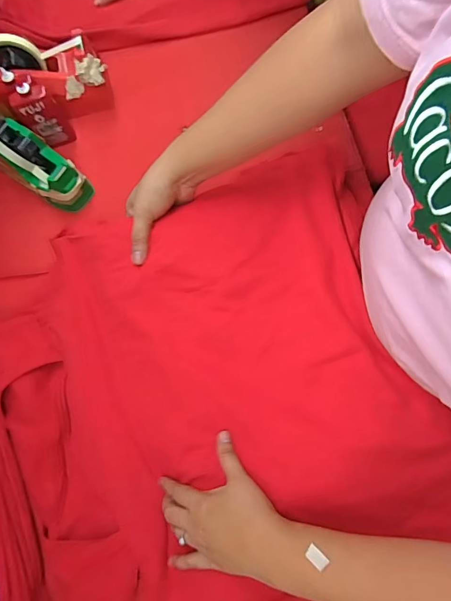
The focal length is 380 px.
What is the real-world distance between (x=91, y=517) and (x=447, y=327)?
481 millimetres

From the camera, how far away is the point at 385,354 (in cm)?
45.5

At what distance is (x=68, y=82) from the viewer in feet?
1.99

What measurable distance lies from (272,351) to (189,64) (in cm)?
52.8

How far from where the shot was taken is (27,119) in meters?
0.59

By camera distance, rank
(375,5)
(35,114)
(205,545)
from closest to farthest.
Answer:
(375,5) → (205,545) → (35,114)

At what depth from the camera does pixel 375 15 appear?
0.31 m

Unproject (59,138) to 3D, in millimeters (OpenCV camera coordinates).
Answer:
(-273, -258, 635)

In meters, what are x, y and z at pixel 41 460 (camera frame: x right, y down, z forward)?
(-0.254, 0.224, 0.503)

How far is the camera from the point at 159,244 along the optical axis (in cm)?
49.6

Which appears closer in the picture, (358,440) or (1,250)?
(358,440)

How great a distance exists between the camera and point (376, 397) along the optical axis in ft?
1.42

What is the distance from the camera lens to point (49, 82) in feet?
1.97

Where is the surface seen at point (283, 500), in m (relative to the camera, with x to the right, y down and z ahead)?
(0.063, 0.221, 0.398)

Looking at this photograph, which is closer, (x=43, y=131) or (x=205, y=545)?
(x=205, y=545)

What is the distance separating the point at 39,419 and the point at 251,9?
75.7 centimetres

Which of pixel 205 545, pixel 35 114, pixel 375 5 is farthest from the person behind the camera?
pixel 35 114

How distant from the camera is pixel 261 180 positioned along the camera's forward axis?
0.54m

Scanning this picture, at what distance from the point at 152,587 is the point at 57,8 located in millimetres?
937

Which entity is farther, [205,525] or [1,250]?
[1,250]

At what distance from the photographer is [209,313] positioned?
0.49 metres

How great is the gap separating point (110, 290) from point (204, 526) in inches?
12.15

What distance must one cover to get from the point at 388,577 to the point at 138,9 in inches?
35.18
